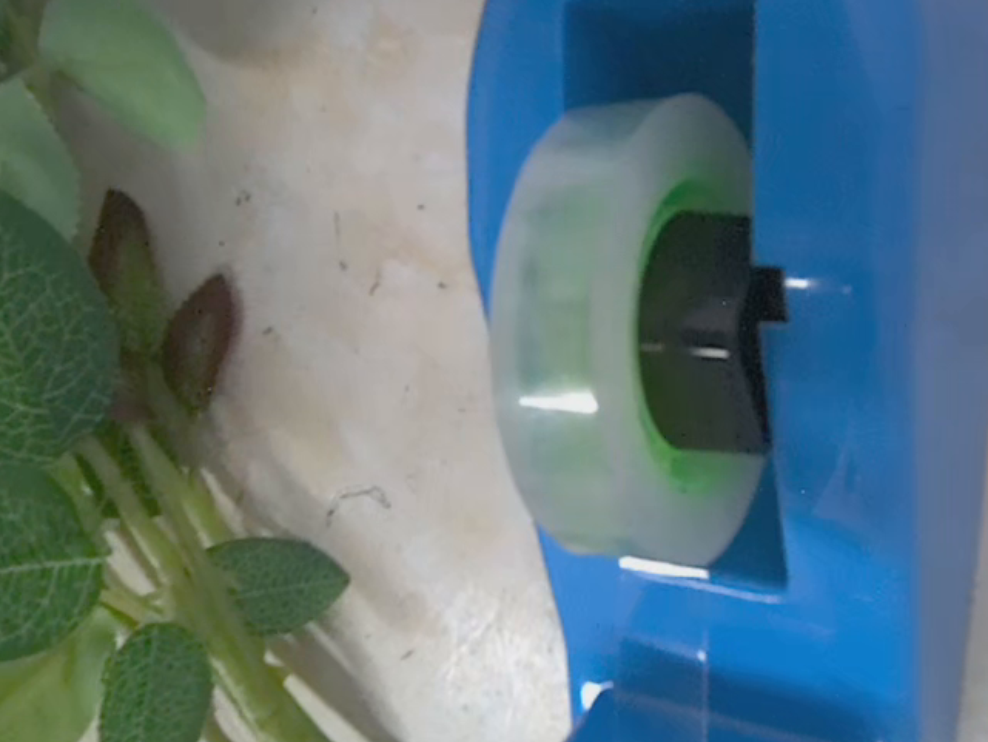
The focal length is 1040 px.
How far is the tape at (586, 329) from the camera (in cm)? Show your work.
True span ≈ 4.3 cm
Opposite edges: (612, 105), (634, 555)
Span in pixels = √((634 − 612)² + (555 − 105)²) = 451 px
Distance = focal length × true span ÷ span in pixels = 1040 × 4.3 ÷ 451 = 9.9 cm
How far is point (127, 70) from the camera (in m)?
0.19
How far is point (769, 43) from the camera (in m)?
0.10
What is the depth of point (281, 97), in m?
0.20
